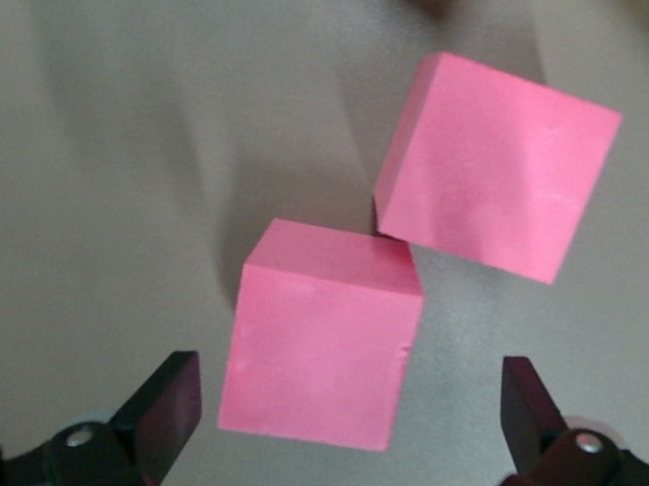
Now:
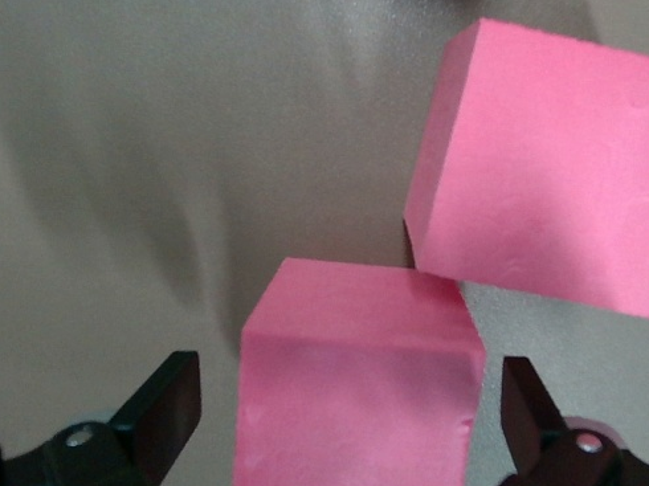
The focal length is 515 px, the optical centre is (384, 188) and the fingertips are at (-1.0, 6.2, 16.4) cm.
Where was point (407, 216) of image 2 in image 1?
[376, 193]
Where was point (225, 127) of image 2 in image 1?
[235, 106]
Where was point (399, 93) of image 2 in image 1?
[379, 94]
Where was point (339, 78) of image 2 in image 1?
[332, 77]
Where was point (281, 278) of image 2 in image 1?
[272, 233]
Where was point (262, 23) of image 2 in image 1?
[274, 26]
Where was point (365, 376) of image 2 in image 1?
[333, 309]
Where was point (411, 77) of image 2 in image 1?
[390, 83]
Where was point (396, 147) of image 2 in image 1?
[373, 137]
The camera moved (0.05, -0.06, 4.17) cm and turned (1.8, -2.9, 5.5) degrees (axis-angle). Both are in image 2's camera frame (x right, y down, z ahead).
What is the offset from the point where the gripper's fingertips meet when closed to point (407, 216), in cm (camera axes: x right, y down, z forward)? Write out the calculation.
Same point in image 1: (376, 193)
Lens distortion: small
Corrected for the turn = (376, 193) rotated by (-1.8, 2.9, -5.5) degrees = (403, 209)
Shift in y = 209 − 216 = -7 px, too small to triangulate
Estimated depth ≈ 16.9 cm
Right of the camera = (x − centre x) × depth / focal length = (407 − 384) × 16.9 / 515 = 0.8 cm
Down from the camera = (y − centre y) × depth / focal length = (216 − 188) × 16.9 / 515 = 0.9 cm
From the fingertips = (right, down, depth) − fingertips = (0.8, 0.9, 16.9) − (-1.0, 6.2, 16.4) = (1.8, -5.3, 0.5) cm
If I closed now, would that point be between the fingertips? no
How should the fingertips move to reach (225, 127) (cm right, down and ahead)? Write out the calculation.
Same point in image 1: (235, 106)
Lens distortion: small
Corrected for the turn = (235, 106) rotated by (-1.8, 2.9, -5.5) degrees = (257, 137)
Shift in x = 257 − 225 = 32 px
Pixels from centre = 257 − 384 = -127 px
Depth = (focal length × move right − pixels from centre × move ahead) / shift = (515 × 0.05 − (-127) × 4.17) / 32 = (25.75 − (-529.59)) / 32 = 555.34 / 32 = 17.4 cm
Right of the camera = (x − centre x) × depth / focal length = (225 − 384) × 17.4 / 515 = -5.4 cm
Down from the camera = (y − centre y) × depth / focal length = (127 − 188) × 17.4 / 515 = -2.1 cm
From the fingertips = (right, down, depth) − fingertips = (-5.4, -2.1, 17.4) − (-1.0, 6.2, 16.4) = (-4.4, -8.3, 1.0) cm
If I closed now, would that point be between the fingertips? no
